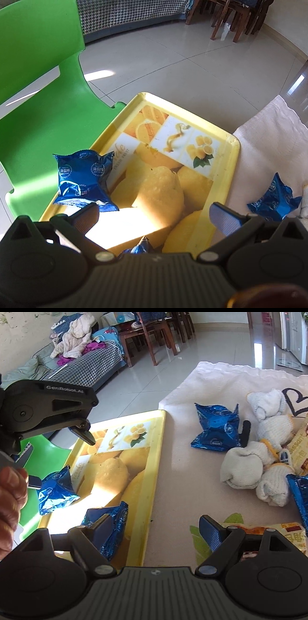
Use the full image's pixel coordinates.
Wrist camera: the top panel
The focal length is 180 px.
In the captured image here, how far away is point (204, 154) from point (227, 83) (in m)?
0.799

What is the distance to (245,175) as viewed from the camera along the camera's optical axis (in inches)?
11.95

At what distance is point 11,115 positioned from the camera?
0.888 ft

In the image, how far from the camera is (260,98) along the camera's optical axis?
2.975ft

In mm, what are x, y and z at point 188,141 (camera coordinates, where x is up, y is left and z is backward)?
(24, -63, -316)

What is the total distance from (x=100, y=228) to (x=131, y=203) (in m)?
0.057

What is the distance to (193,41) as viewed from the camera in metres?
1.138

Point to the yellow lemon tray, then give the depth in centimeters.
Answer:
[235,152], 30.6 centimeters

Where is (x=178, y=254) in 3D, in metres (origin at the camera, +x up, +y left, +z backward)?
(-0.038, -0.009, -0.059)

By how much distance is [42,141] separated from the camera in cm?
30.1

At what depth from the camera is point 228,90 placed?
2.852 feet

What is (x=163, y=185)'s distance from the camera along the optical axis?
0.266 meters

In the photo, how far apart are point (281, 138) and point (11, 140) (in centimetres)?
59.5

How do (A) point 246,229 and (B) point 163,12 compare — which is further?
(B) point 163,12

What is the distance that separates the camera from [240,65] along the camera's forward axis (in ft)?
3.526

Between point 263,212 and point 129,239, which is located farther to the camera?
point 263,212

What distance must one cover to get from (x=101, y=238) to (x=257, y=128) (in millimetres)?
371

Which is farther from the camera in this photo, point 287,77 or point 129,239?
point 287,77
